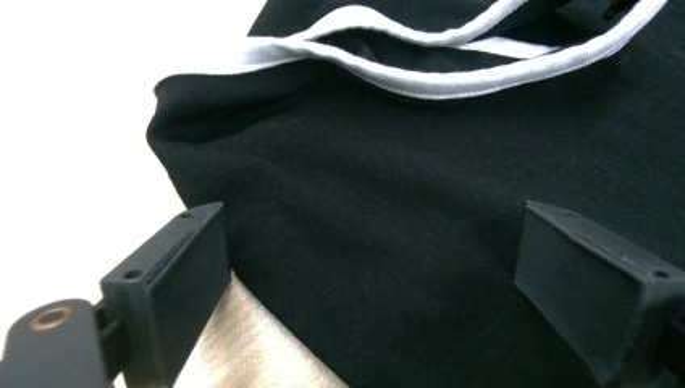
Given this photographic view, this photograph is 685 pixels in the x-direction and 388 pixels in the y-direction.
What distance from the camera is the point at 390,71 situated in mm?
112

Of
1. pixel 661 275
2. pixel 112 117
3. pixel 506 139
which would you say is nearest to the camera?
pixel 661 275

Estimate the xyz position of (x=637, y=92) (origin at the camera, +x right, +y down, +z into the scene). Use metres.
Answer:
(0.101, -0.035, 0.119)

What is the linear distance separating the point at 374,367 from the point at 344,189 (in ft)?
0.16

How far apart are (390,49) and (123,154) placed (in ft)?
0.37

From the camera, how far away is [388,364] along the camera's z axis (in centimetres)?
8.4

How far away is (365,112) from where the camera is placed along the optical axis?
0.12 meters

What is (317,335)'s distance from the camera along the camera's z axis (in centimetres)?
8.8

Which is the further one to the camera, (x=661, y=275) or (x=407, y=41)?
(x=407, y=41)

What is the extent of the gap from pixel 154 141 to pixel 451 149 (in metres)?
0.10

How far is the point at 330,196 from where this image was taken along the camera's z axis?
102 mm

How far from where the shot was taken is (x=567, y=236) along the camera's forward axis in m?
0.07

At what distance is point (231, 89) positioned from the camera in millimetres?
118

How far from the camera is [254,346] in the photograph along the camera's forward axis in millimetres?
102

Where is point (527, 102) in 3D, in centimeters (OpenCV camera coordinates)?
(6.3, -3.1, 11.9)

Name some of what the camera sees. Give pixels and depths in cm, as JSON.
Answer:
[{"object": "black fabric", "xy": [388, 201], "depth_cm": 10.1}]

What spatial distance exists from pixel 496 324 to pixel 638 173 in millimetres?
63

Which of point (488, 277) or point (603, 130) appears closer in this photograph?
point (488, 277)
